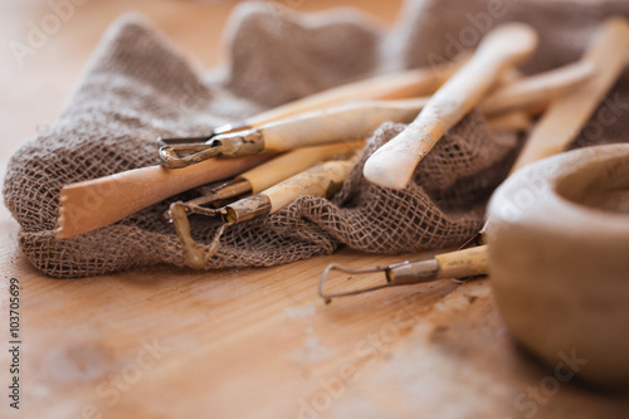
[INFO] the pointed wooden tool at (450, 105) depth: 0.380 meters
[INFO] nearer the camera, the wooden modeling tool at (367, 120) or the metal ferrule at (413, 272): The metal ferrule
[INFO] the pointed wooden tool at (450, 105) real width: 0.015 meters
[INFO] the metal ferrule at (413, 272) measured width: 0.007 meters
